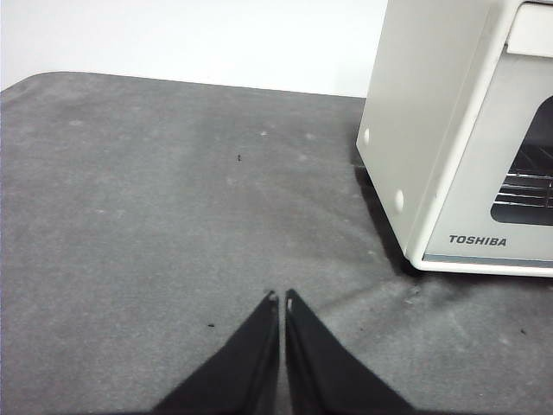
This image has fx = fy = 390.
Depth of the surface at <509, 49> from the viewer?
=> Estimated at 7.9 inches.
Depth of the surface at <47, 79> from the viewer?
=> Estimated at 24.9 inches.
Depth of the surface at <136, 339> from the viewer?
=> Estimated at 9.6 inches.
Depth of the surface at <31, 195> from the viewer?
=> Estimated at 14.2 inches.
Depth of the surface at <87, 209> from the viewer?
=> Estimated at 13.8 inches.
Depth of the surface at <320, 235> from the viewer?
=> Estimated at 13.8 inches.
